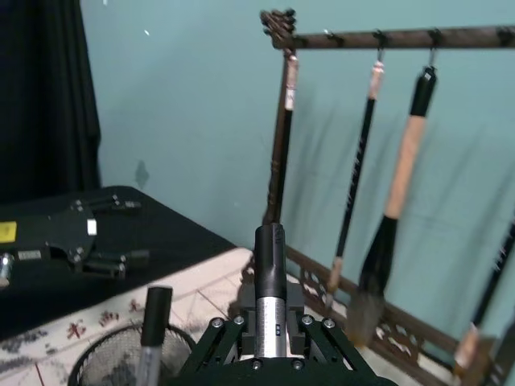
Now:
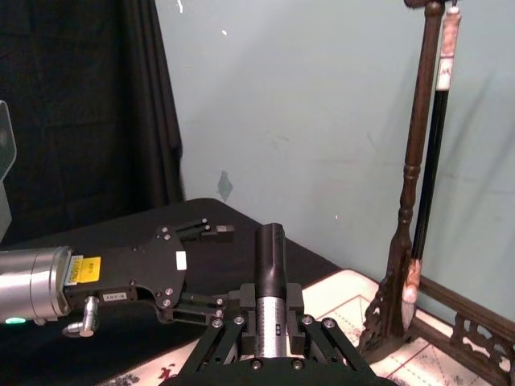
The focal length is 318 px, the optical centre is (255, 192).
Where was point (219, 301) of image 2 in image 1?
[122, 258]
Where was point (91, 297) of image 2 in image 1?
[6, 254]
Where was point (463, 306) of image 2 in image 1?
[304, 262]
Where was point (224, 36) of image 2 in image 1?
[146, 36]
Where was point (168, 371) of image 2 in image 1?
[76, 326]
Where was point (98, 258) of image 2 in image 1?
[14, 223]
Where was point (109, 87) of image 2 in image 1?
[21, 66]
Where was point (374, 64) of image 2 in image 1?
[266, 82]
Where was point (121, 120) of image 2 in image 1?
[35, 102]
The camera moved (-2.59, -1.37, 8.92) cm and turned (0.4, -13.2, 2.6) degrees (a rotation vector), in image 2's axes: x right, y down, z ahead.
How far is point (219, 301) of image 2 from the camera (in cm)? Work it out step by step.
Same point in image 1: (122, 258)
Lens distortion: small
Corrected for the turn = (122, 258) rotated by (-0.4, 13.2, -2.6) degrees = (205, 260)
Parallax in y = 260 - 301 = -41 px
Pixels from centre = 260 - 192 = 68 px
Depth = (focal length × move down - pixels from centre × move ahead) / parallax = (318 × (-1.37) - 68 × 8.92) / (-41) = (-435.66 - 606.56) / (-41) = -1042.22 / (-41) = 25.4 cm
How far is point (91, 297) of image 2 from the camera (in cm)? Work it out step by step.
Same point in image 1: (6, 254)
Lens distortion: small
Corrected for the turn = (6, 254) rotated by (-0.4, 13.2, -2.6) degrees = (110, 256)
Parallax in y = 256 - 297 = -41 px
Pixels from centre = 256 - 192 = 64 px
Depth = (focal length × move down - pixels from centre × move ahead) / parallax = (318 × (-1.37) - 64 × 8.92) / (-41) = (-435.66 - 570.88) / (-41) = -1006.54 / (-41) = 24.5 cm
